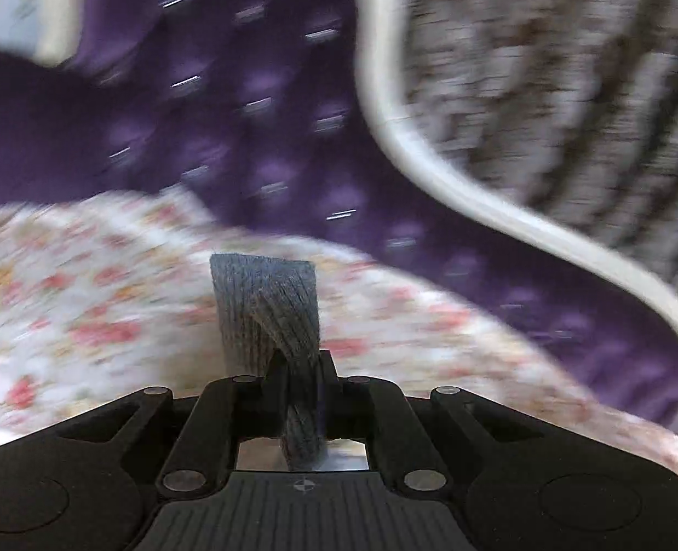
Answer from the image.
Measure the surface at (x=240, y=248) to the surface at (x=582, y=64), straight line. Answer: approximately 52.9 cm
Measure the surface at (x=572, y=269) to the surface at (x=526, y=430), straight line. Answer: approximately 56.7 cm
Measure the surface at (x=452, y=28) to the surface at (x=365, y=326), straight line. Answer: approximately 41.5 cm
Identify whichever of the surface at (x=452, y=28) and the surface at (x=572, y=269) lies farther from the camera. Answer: the surface at (x=572, y=269)
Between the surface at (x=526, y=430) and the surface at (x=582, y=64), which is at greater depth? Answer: the surface at (x=582, y=64)
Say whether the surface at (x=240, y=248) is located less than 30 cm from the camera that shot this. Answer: nope
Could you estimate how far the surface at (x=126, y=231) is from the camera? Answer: approximately 41.7 cm
